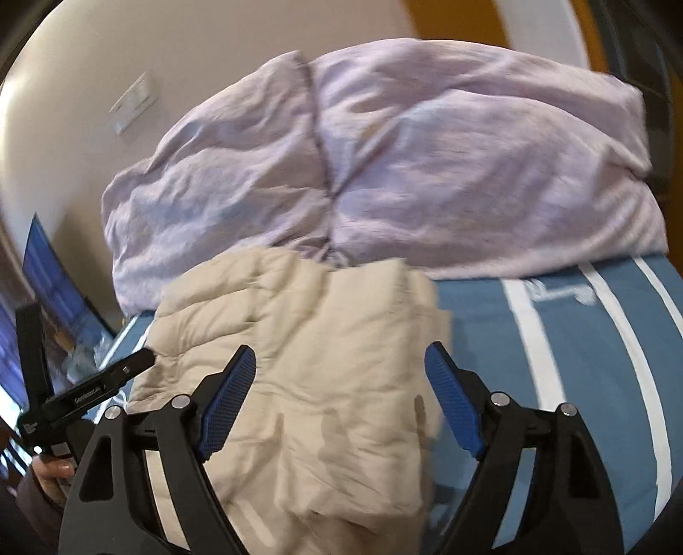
Prompt: I'm trying to figure out if the spot at column 385, row 491 or the spot at column 117, row 294 is closer to the camera. Which?
Response: the spot at column 385, row 491

Prompt: I'm trying to figure out if the spot at column 141, row 303 or the spot at column 428, row 195 is closer to the camera. Which?
Response: the spot at column 428, row 195

Prompt: I'm trying to figure out if the spot at column 344, row 194 or the spot at column 482, row 341 is closer to the camera. Which?
Response: the spot at column 482, row 341

Prompt: What's the depth of the spot at column 390, row 325 in this frame?
Response: about 16.5 centimetres

Prompt: How far apart, point to point, are the spot at column 344, row 194 and the spot at column 117, row 294?
Response: about 63.4 centimetres

